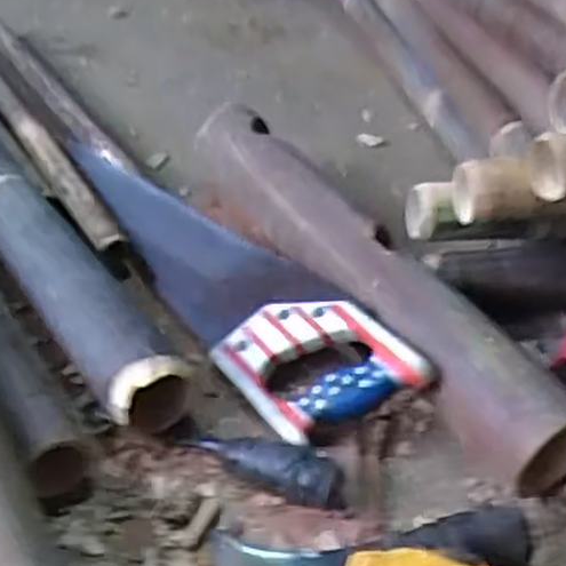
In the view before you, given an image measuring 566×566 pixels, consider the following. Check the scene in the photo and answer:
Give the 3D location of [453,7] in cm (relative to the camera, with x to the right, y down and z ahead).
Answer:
(17.8, -28.8, 93.1)

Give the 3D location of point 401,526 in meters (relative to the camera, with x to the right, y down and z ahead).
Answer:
(0.082, 0.169, 0.609)

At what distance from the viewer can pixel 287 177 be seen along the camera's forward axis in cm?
82.5

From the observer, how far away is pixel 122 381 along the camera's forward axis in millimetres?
610

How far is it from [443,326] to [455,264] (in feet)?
0.368

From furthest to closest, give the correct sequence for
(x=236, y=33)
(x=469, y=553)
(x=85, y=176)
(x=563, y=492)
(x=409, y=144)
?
(x=236, y=33) → (x=409, y=144) → (x=85, y=176) → (x=563, y=492) → (x=469, y=553)

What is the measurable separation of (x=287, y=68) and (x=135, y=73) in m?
0.206

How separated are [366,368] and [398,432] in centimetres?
6.7

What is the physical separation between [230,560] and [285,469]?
6.9 centimetres

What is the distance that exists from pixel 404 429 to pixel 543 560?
0.138 m

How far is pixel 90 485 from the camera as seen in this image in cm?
60.9

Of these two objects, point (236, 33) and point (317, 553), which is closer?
point (317, 553)

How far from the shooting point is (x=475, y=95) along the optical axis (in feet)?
3.050

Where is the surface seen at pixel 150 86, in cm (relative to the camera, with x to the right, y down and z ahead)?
(-17.2, -25.4, 113.6)

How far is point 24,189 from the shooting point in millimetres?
799

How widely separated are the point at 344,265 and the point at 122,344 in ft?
0.661

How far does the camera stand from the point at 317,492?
58.2 cm

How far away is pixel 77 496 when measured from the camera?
60.2cm

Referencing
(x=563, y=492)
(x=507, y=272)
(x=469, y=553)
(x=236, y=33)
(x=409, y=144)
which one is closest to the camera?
(x=469, y=553)

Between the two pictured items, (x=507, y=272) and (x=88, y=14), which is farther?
(x=88, y=14)

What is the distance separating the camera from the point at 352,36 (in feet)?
4.114

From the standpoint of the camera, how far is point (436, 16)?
97.5cm

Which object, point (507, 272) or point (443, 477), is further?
point (507, 272)
